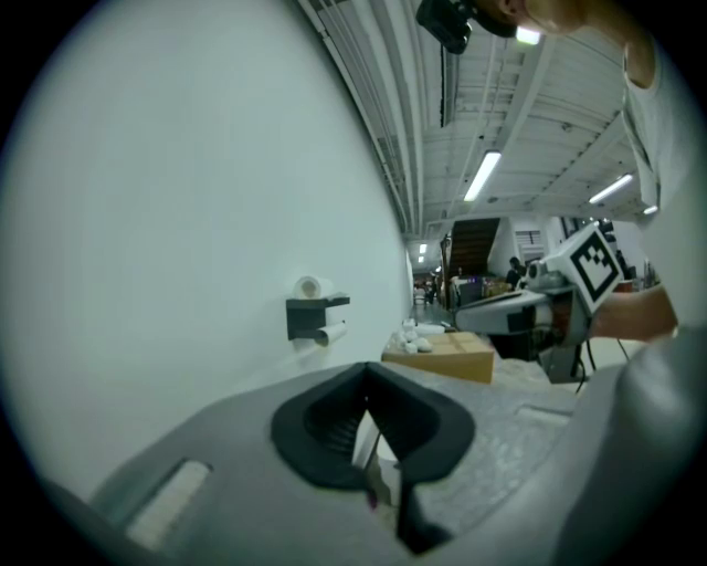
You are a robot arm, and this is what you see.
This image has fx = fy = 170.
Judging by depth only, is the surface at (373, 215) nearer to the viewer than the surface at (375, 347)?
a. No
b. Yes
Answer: a
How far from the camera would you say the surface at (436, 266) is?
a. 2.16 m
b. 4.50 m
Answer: b
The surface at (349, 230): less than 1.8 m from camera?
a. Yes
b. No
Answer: a
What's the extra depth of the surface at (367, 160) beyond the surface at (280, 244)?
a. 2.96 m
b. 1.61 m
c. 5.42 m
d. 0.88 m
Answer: d
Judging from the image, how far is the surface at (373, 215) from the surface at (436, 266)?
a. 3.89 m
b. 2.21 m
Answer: a
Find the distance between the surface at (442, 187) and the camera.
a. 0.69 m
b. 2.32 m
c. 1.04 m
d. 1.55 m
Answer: b
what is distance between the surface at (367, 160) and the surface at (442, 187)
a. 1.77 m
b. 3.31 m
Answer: a
